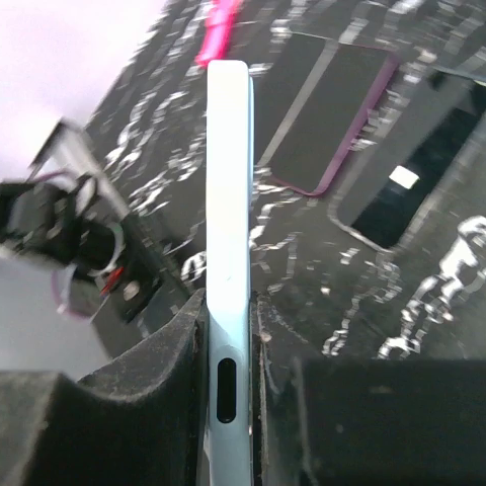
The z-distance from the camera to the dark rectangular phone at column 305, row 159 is 16.1 inches.
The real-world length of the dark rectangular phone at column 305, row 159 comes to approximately 5.8 inches.
